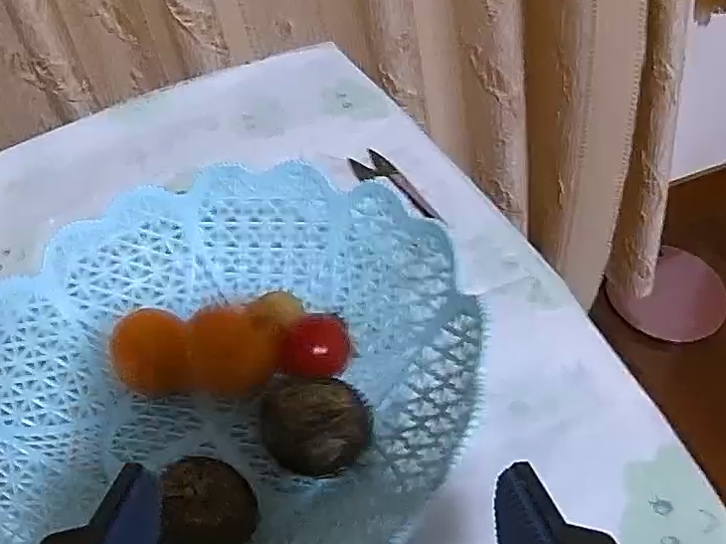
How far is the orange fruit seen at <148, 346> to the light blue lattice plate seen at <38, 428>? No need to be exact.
approx. 0.06 meters
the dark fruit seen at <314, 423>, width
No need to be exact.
approx. 0.04 meters
